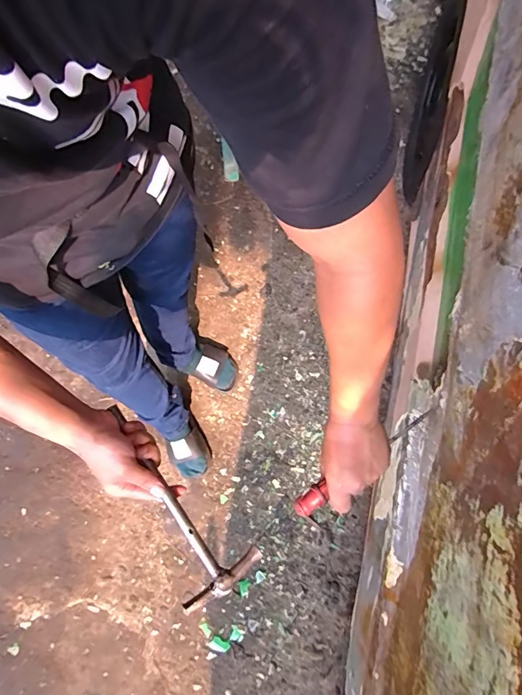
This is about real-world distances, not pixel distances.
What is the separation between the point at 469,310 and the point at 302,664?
3.443 ft

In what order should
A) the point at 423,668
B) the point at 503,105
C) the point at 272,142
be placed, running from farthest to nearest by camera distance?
the point at 503,105 → the point at 423,668 → the point at 272,142

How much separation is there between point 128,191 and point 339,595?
1111 millimetres

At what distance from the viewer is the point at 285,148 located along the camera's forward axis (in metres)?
0.222

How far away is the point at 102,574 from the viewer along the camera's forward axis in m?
1.127

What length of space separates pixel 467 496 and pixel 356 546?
85.2 centimetres

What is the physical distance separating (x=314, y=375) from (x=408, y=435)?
609 mm

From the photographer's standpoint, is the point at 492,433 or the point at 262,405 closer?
the point at 492,433

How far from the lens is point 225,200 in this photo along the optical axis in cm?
135.0

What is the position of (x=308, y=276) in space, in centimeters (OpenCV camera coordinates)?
(14.7, -22.1, 128.1)

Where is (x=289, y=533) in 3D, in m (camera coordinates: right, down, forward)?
(0.079, 0.514, 1.142)

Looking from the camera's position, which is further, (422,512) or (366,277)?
(422,512)

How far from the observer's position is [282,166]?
234mm

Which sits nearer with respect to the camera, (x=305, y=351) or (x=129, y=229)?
(x=129, y=229)

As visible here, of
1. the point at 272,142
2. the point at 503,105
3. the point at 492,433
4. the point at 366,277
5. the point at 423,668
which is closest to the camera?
the point at 272,142

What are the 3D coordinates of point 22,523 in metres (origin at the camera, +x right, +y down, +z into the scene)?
(-0.674, 0.498, 1.166)

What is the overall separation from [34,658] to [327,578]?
80.6 centimetres

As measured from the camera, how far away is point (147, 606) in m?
1.105

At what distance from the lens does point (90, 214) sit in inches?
17.05

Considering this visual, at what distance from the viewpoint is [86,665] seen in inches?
42.84

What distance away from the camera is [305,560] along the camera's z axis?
1.120m

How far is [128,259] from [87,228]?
0.322ft

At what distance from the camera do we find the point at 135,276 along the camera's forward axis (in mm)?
749
